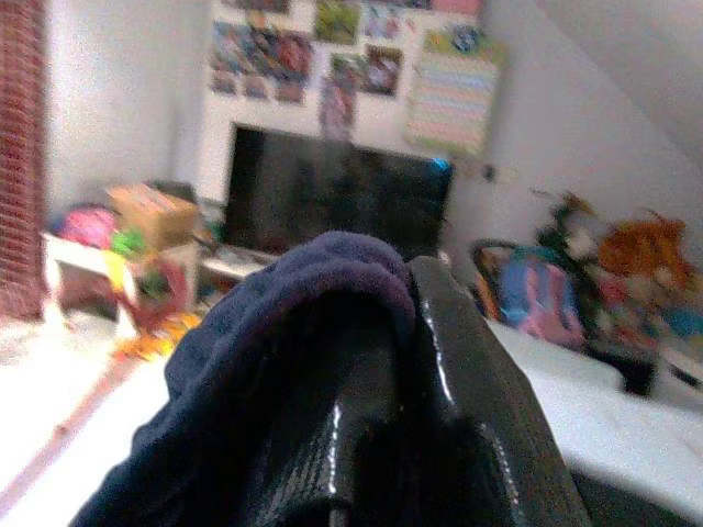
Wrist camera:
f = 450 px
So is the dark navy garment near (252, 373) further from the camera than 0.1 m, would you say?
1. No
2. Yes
1. No
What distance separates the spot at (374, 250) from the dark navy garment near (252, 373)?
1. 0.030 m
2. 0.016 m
1. 0.030 m
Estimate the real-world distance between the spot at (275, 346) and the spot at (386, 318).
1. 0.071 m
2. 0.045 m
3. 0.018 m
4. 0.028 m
3. 0.018 m
